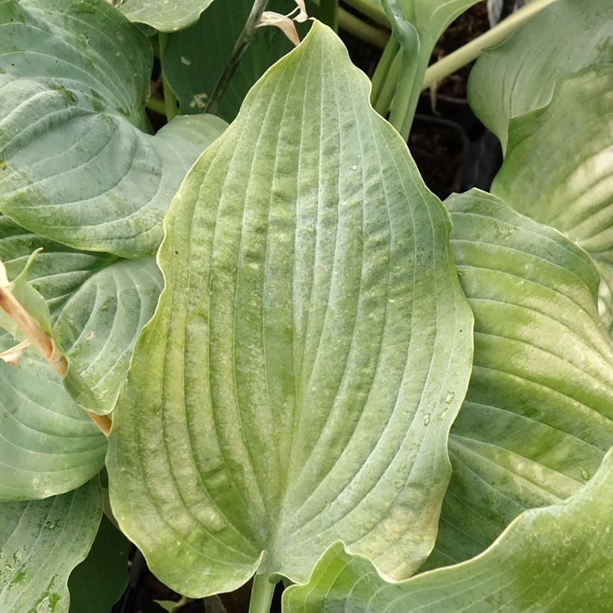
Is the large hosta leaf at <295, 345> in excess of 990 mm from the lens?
Nope
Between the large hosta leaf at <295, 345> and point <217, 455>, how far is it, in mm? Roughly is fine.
That's roughly 57 mm.
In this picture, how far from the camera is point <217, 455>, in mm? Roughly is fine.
Point <217, 455> sits about 426 mm away.
